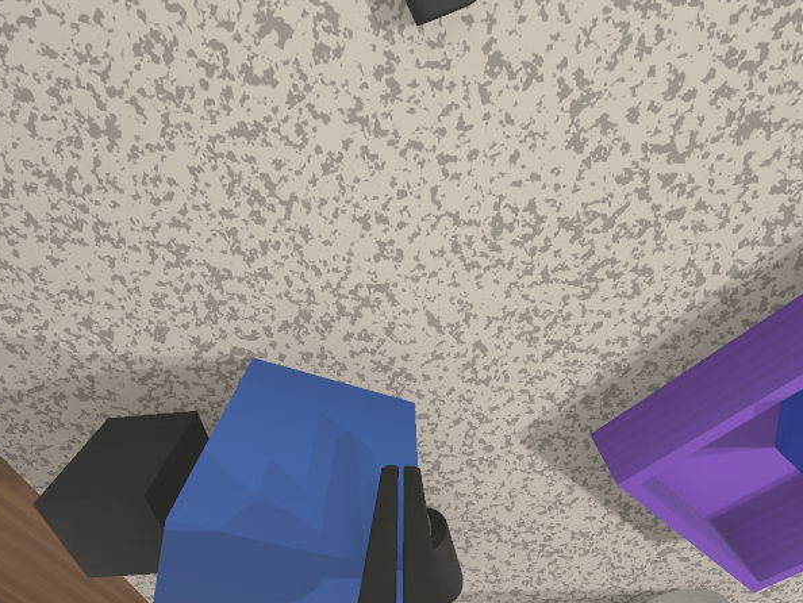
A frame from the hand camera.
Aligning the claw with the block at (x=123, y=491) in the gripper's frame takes 3.5 inches left and 0.6 inches down.
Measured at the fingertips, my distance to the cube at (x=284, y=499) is 1.3 inches.
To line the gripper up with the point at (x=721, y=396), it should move 4.2 inches right and 0.3 inches up.
